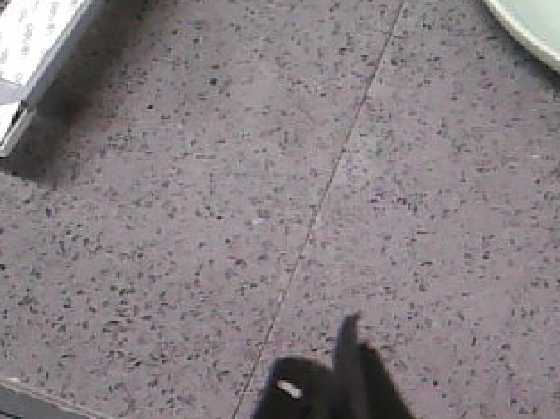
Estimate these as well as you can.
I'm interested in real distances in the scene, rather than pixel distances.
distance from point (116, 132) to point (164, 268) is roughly 6.3 cm
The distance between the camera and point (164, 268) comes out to 32.4 cm.
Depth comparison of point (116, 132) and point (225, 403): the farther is point (116, 132).
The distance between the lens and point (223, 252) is 32.6 cm.
